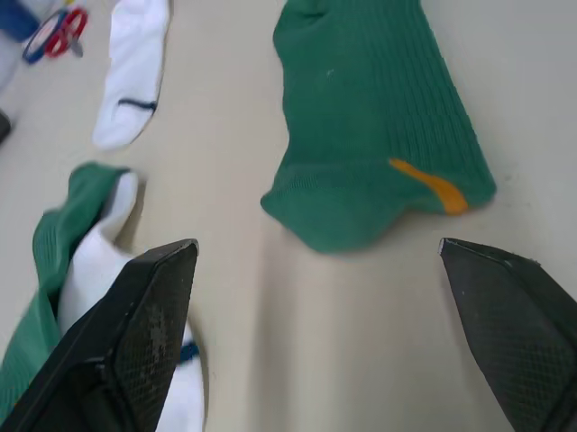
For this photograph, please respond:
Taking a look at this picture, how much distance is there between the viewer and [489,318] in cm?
7.7

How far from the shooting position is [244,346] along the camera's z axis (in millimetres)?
150

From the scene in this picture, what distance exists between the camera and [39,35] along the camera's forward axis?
24.05 inches

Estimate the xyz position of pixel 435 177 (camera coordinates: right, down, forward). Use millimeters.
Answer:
(50, -13, 121)

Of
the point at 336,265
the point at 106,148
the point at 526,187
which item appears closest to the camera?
the point at 526,187

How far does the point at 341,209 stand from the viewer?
0.123 meters

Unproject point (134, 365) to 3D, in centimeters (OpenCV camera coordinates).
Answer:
(-2.7, 2.6, 6.1)

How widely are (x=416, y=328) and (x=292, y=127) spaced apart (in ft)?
0.363

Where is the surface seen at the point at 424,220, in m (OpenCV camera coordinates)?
(0.050, 0.002, 0.131)

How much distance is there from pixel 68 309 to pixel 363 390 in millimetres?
175

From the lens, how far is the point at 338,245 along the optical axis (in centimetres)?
13.2

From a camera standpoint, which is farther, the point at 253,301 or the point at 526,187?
the point at 253,301

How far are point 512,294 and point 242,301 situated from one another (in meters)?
0.115

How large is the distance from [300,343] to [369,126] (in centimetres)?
9.4

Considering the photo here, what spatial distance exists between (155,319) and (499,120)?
5.26 inches

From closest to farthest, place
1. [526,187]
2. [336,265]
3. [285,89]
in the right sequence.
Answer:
[526,187]
[336,265]
[285,89]

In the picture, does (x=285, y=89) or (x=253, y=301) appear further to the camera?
(x=285, y=89)

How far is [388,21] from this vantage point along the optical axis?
6.77 inches

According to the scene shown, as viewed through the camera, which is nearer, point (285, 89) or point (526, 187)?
point (526, 187)

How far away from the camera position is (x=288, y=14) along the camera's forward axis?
221 millimetres

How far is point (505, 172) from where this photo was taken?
122 millimetres

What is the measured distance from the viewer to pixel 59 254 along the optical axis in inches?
8.31

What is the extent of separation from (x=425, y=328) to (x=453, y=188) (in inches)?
1.85
